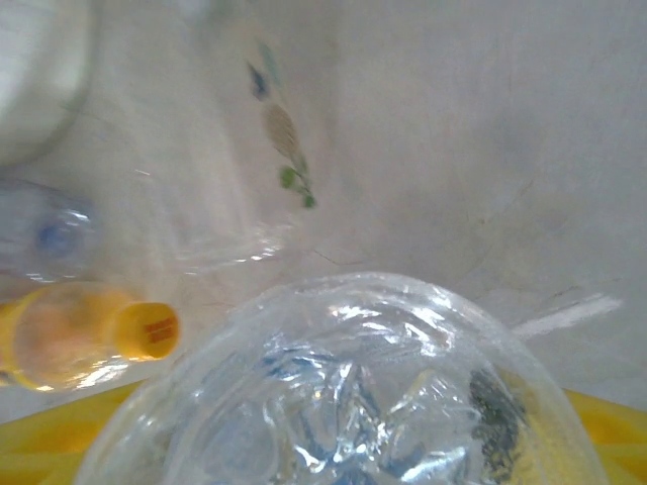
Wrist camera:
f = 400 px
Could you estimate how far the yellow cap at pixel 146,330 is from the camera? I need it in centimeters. Close to 20.3 centimeters.
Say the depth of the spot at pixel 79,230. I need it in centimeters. Roughly 23.7 centimeters.
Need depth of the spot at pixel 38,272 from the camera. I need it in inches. The depth is 8.6 inches.
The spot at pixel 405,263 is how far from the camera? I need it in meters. Estimated at 0.181 meters.
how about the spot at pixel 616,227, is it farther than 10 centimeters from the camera Yes.
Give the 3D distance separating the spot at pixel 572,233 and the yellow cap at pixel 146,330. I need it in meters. Around 0.200 meters.
